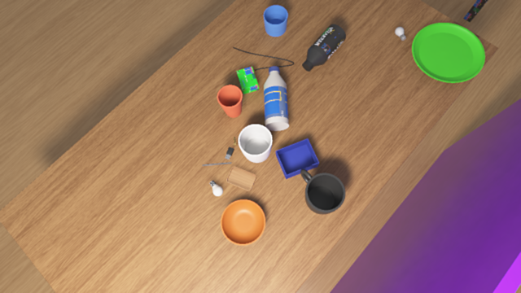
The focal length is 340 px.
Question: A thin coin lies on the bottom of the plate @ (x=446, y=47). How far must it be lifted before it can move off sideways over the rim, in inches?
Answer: 0.5 inches.

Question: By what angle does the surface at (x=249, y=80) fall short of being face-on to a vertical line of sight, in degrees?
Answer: 0 deg.

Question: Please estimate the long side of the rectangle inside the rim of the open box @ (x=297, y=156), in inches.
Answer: 3.4 inches.

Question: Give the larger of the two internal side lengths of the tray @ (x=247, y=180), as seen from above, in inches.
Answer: 2.6 inches.

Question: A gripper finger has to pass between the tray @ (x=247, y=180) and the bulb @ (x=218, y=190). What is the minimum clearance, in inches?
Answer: 0.8 inches.

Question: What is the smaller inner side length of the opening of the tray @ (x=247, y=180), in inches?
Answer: 1.7 inches.

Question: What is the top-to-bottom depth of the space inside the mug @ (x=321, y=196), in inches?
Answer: 3.4 inches.

